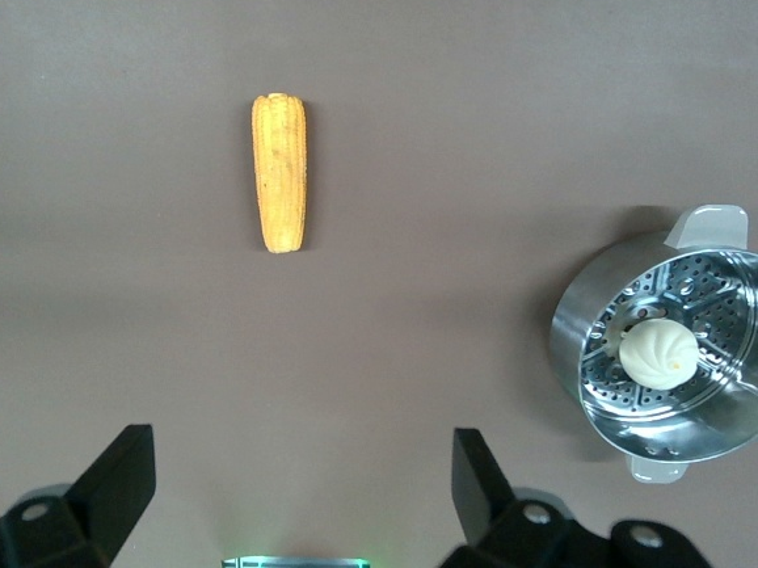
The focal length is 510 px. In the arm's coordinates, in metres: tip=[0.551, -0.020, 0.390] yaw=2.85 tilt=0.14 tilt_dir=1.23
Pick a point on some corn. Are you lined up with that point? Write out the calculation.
Corn: at (278, 121)
Where the gripper would land: (329, 219)
Gap right in the image ~ -0.045 m
Gap up in the image ~ 0.102 m
Image right, in the arm's axes = (cos(yaw), sin(yaw)) = (cos(2.85), sin(2.85)) = (-0.958, 0.287)
Image up, in the arm's axes = (-sin(yaw), cos(yaw)) = (-0.287, -0.958)
Move = gap right * image right + gap up * image up = -0.045 * (-0.958, 0.287) + 0.102 * (-0.287, -0.958) = (0.014, -0.111) m
New position = tip + move = (0.551, -0.020) + (0.014, -0.111) = (0.565, -0.131) m
Length of the move = sqrt(0.014**2 + (-0.111)**2) = 0.112 m
Lined up (within 0.02 m)? 0.112 >= 0.02, so no
